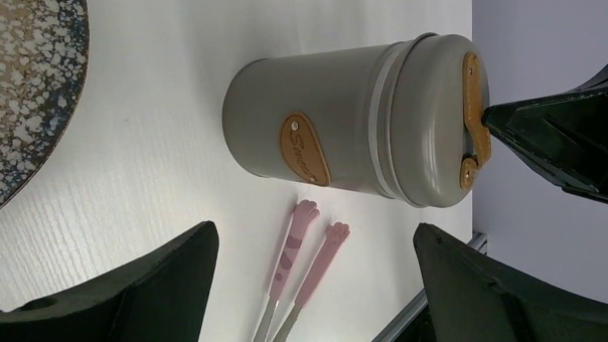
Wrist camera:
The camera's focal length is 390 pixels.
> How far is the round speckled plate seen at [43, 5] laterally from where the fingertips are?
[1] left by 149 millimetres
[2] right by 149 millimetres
1
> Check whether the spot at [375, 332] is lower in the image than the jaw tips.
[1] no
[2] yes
2
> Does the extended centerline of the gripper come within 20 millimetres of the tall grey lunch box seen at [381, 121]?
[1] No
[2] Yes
1
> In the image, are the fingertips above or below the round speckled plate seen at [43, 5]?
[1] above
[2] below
2
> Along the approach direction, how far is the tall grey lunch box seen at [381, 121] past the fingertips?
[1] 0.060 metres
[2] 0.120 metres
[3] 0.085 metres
3
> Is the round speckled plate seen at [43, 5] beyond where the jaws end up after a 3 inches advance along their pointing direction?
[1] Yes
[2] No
1
